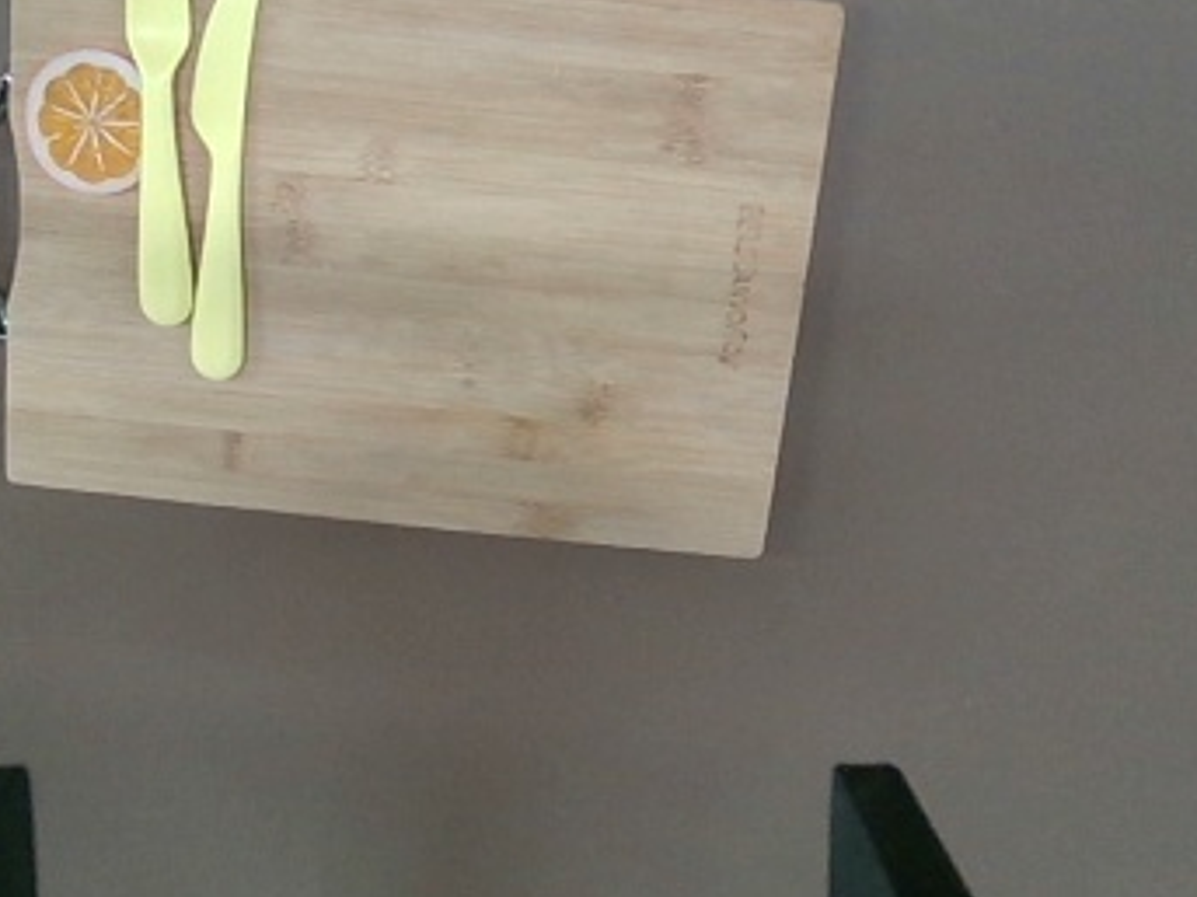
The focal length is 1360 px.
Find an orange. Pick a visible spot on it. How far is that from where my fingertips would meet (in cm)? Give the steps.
Where the fingertips would meet: pixel (435, 795), depth ≈ 16.4 cm
Orange: pixel (85, 137), depth ≈ 53.8 cm
Ahead = object depth - fingertip depth = 53.8 - 16.4 = 37.4 cm
Right of the fingertips ≈ -16.3 cm
Down from the fingertips ≈ -12.0 cm
Distance = sqrt(ahead^2 + right^2 + down^2) = sqrt(37.4^2 + (-16.3)^2 + (-12.0)^2) = 42.5 cm
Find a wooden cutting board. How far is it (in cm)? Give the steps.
Location: (535, 183)
Edge pixels: (23, 201), (801, 279)
Size in the image = sqrt((801 - 23)^2 + (279 - 201)^2) = 782 px
Physical size ≈ 31.9 cm
Distance from the camera = focal length * physical size / size in the image = 1360 * 31.9 / 782 = 55.5 cm
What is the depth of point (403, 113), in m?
0.544
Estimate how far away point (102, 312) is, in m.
0.558
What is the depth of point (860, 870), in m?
0.134
